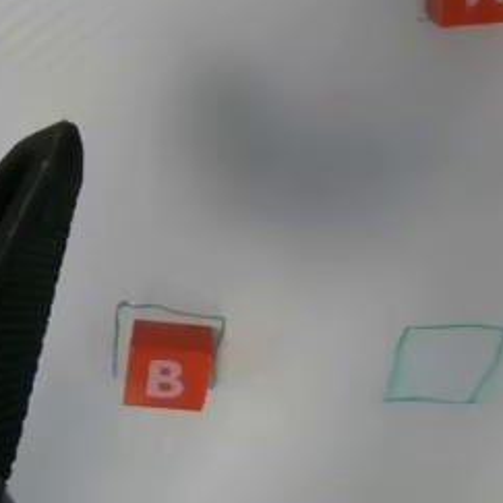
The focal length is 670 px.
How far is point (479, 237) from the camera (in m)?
0.242
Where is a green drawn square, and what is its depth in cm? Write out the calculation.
Pixel: (446, 354)
Opposite edges: (394, 364), (497, 364)
Size in pixels = 497 - 394 = 103 px
Actual size ≈ 4.3 cm
Distance from the camera = focal length * actual size / size in pixels = 670 * 4.3 / 103 = 28.0 cm
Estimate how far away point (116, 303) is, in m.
0.243
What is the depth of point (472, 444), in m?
0.292
